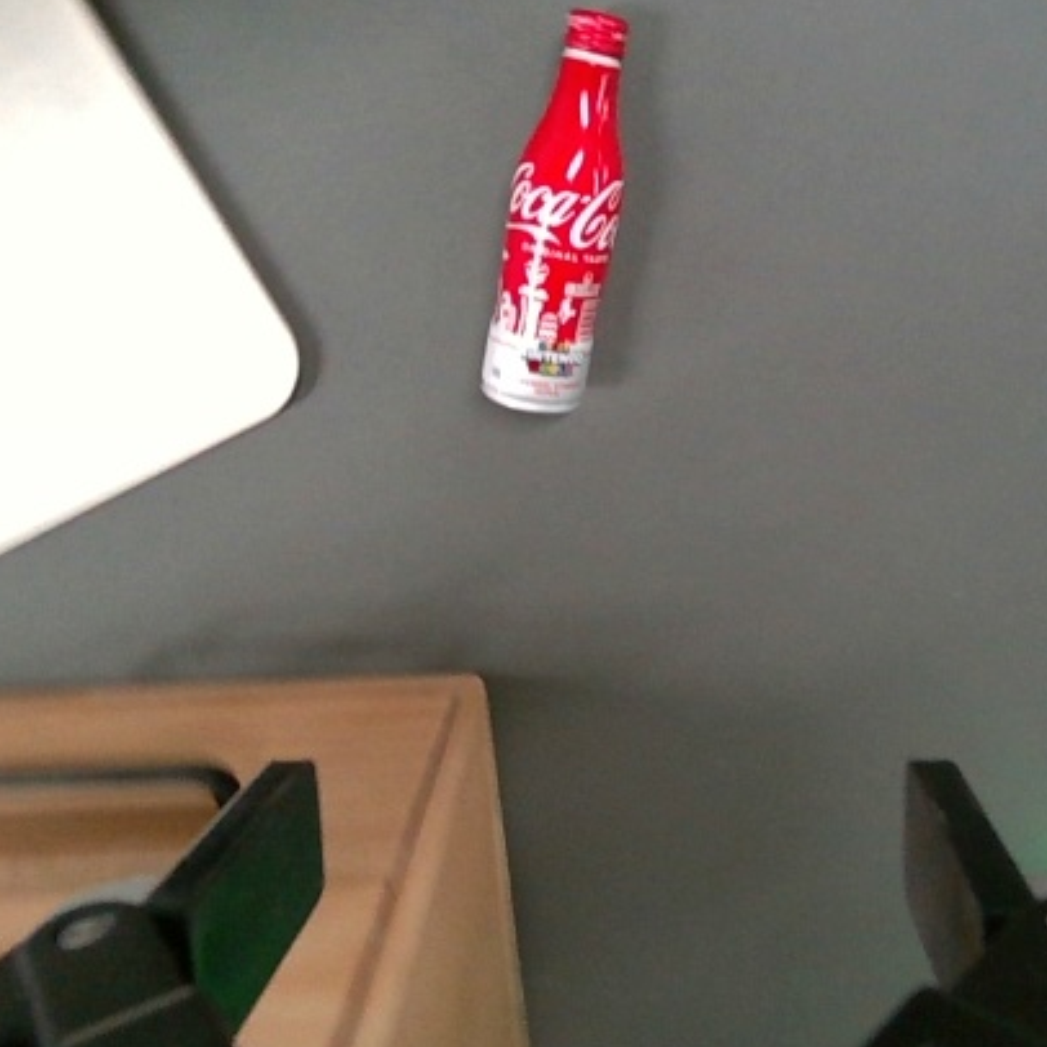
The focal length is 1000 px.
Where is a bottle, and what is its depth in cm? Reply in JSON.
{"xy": [558, 220], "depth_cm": 44.9}
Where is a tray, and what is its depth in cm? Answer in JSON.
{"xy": [6, 259], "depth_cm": 49.5}
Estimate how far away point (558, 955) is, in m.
0.647
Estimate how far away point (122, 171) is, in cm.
48.5
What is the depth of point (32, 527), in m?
0.541
